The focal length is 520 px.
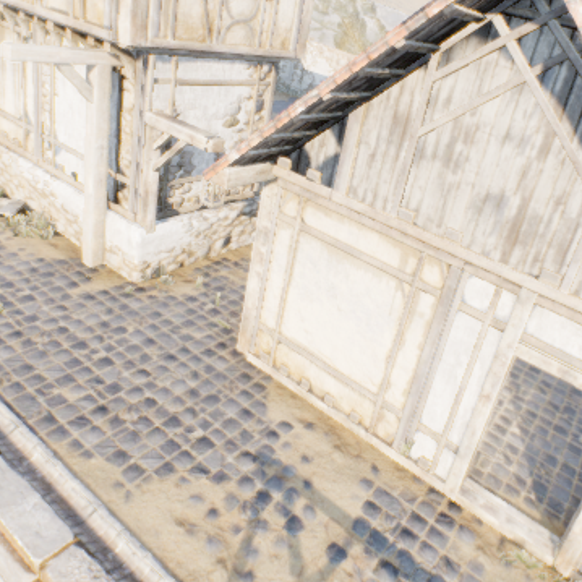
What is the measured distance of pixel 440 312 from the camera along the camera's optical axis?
5.83 m

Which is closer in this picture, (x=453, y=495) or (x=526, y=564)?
(x=526, y=564)

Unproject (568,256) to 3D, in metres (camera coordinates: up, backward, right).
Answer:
(0.33, -4.63, 2.63)

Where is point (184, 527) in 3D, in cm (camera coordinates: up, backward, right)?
(-236, -586, -104)

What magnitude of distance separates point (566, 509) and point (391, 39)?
6.11m

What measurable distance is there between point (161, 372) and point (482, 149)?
5296mm

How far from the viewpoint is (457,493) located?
6458 mm

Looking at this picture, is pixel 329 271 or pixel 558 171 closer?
pixel 558 171

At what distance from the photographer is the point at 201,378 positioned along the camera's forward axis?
7.75 metres

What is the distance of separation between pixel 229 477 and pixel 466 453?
9.04 ft

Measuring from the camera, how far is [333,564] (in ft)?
18.7

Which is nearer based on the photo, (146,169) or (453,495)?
(453,495)

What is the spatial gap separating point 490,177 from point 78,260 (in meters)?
7.67

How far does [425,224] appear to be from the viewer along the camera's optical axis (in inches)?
217

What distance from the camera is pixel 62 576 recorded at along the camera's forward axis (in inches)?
205

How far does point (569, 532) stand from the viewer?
5650 mm

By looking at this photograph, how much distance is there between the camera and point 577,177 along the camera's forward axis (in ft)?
14.2

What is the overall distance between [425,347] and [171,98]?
5.75 meters

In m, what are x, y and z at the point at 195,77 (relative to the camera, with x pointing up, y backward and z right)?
(3.67, -8.66, -1.59)

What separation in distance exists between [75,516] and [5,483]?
0.77m

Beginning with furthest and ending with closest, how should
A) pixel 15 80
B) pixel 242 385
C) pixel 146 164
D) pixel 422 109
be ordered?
pixel 15 80 > pixel 146 164 > pixel 242 385 > pixel 422 109

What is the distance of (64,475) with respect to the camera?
611cm

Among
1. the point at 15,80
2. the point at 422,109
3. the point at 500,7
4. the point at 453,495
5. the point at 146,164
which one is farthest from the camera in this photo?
the point at 15,80
